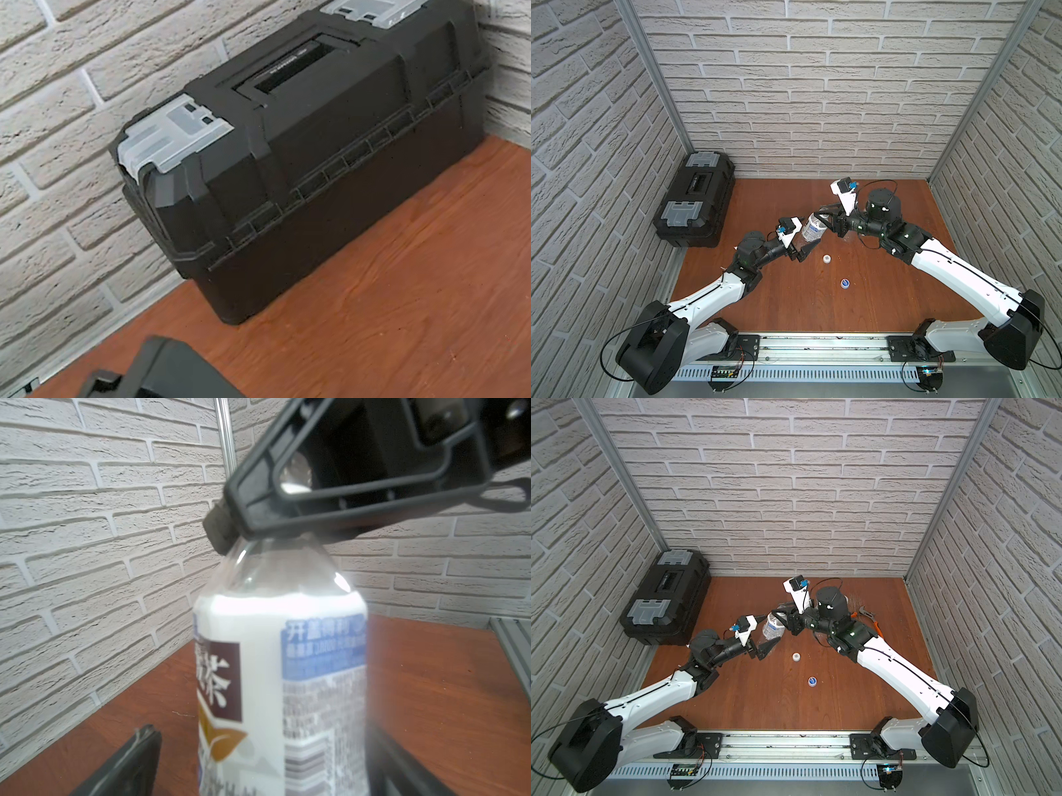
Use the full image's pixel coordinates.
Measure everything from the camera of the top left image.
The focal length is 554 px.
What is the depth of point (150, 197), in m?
0.523
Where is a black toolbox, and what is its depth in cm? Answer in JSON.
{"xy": [303, 139], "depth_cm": 54.1}
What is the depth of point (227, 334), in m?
0.598
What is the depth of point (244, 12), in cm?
67.3
